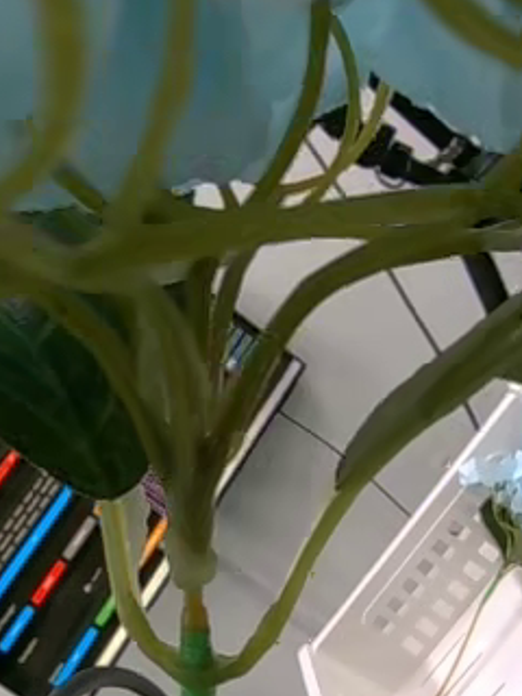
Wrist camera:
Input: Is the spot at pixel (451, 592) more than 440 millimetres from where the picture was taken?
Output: yes
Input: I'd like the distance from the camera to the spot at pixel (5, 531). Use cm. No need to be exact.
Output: It's about 199 centimetres away.
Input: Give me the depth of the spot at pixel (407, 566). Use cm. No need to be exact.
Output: 88 centimetres from the camera.
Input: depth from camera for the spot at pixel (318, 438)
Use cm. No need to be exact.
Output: 245 centimetres.
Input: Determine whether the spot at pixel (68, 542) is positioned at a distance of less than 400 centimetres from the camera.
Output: yes
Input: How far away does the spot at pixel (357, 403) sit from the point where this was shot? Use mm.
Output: That's 2461 millimetres.
